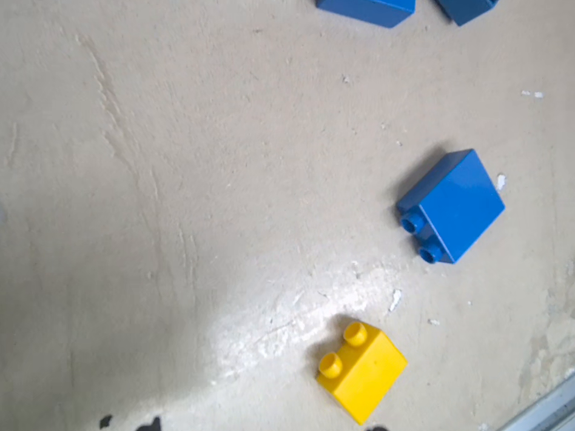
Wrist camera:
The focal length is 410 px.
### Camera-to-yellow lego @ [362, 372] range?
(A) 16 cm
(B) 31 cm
(A) 16 cm

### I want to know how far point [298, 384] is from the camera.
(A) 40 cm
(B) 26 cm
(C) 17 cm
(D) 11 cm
(C) 17 cm

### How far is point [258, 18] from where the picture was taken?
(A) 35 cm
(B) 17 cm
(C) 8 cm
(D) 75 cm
(B) 17 cm

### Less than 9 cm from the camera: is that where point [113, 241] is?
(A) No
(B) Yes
(A) No

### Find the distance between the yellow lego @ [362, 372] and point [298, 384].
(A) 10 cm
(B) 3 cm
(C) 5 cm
(B) 3 cm

